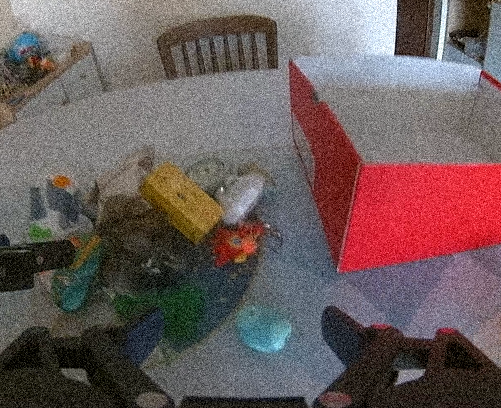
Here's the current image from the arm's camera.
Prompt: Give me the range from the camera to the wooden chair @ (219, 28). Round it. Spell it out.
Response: one hundred three centimetres

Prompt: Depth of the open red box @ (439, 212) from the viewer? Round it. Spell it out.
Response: twenty centimetres

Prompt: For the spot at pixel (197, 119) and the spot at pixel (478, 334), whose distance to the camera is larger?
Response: the spot at pixel (197, 119)

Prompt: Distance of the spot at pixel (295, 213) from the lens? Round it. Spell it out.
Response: thirty centimetres

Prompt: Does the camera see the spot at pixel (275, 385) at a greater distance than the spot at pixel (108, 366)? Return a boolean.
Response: true

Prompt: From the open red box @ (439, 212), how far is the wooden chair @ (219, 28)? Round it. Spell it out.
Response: one hundred ten centimetres

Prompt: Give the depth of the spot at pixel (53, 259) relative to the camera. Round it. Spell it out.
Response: seventeen centimetres

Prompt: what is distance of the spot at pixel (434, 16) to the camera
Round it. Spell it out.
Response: two hundred thirteen centimetres

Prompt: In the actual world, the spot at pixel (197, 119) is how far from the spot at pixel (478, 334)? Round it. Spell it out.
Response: forty-four centimetres

